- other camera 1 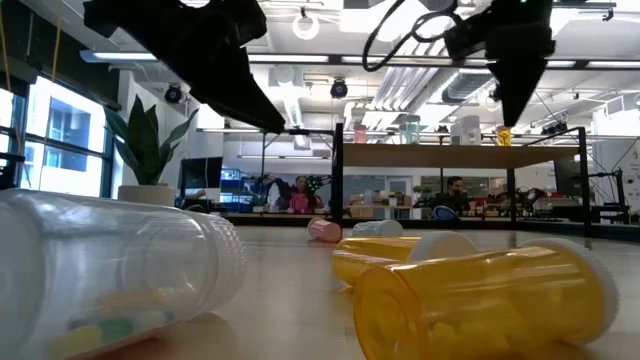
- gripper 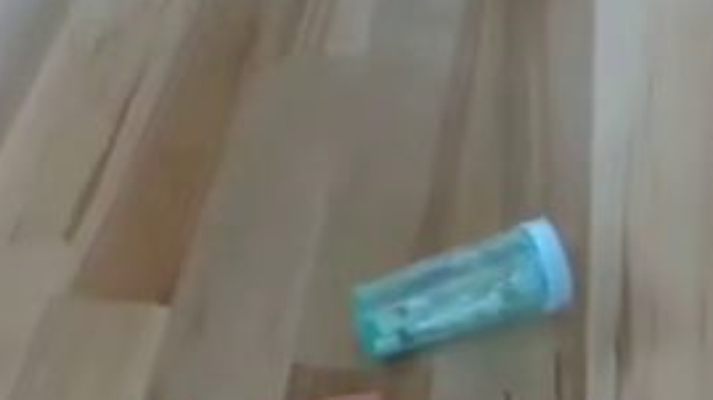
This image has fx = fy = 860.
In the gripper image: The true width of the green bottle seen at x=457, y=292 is 2.6 centimetres.
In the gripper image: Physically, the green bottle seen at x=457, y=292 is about 6.3 centimetres in length.
